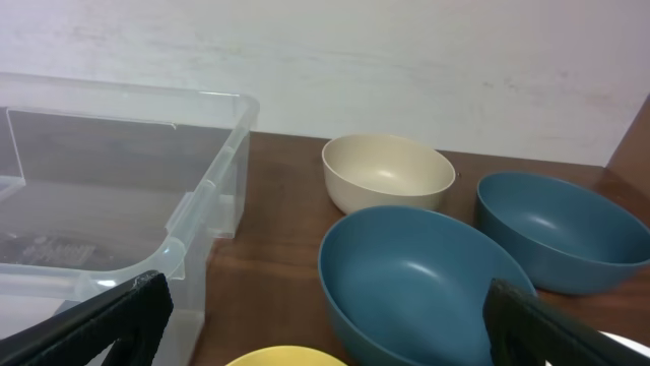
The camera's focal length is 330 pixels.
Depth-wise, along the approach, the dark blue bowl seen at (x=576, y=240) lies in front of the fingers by 0.262 m.
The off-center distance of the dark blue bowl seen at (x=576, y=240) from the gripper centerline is 0.307 m to the right.
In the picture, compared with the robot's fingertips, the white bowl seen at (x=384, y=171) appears higher.
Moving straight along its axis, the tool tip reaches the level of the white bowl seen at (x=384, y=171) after 0.380 m.
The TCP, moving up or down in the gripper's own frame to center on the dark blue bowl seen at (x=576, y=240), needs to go 0.158 m down.
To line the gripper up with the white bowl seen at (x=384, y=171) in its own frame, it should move 0.090 m to the right and 0.118 m down.
